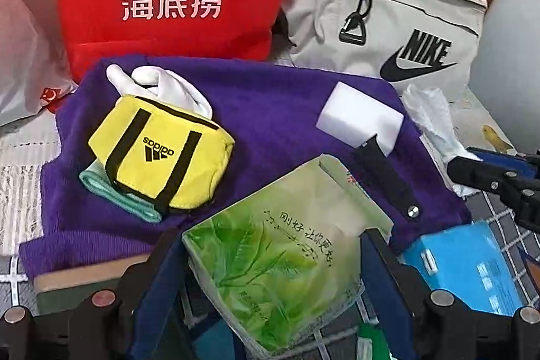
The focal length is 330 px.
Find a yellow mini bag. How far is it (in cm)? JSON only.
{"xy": [161, 154], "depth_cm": 23.4}
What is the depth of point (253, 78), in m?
0.336
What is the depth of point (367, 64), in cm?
36.9
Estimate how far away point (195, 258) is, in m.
0.115
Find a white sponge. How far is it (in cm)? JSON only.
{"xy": [362, 114], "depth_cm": 31.8}
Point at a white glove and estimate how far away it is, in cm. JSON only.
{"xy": [151, 85], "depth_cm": 27.4}
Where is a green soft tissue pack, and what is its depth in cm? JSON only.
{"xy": [278, 254], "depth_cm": 11.9}
